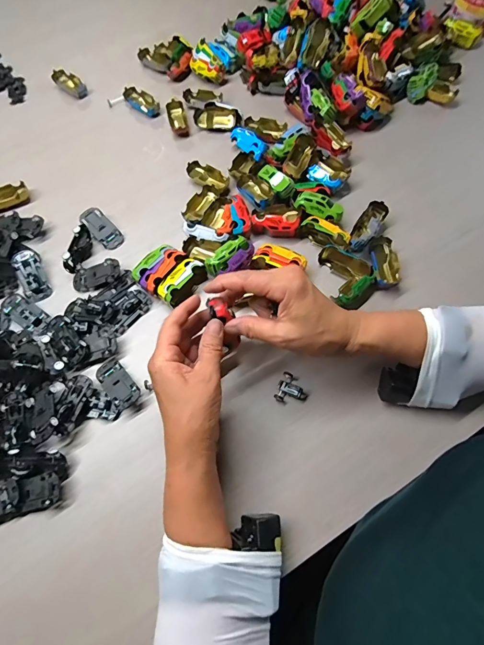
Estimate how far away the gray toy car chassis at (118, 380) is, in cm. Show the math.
Opposite edges: (103, 363), (137, 405)
Actual size ~ 6.0 cm
Apparent size = sqrt((137 - 103)**2 + (405 - 363)**2) = 54 px
Focal length ~ 350 px
Distance from the camera = focal length * actual size / apparent size = 350 * 6.0 / 54 = 38.9 cm
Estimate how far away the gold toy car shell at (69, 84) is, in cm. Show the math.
Opposite edges: (52, 72), (88, 94)
Actual size ~ 7.2 cm
Apparent size = sqrt((88 - 52)**2 + (94 - 72)**2) = 42 px
Distance from the camera = focal length * actual size / apparent size = 350 * 7.2 / 42 = 60.0 cm
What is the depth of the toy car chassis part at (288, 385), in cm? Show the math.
Opposite edges: (273, 396), (308, 396)
Actual size ~ 3.8 cm
Apparent size = 308 - 273 = 35 px
Distance from the camera = focal length * actual size / apparent size = 350 * 3.8 / 35 = 38.0 cm
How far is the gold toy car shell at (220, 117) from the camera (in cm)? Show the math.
Opposite edges: (193, 112), (241, 122)
Actual size ~ 7.6 cm
Apparent size = sqrt((241 - 193)**2 + (122 - 112)**2) = 49 px
Distance from the camera = focal length * actual size / apparent size = 350 * 7.6 / 49 = 54.3 cm
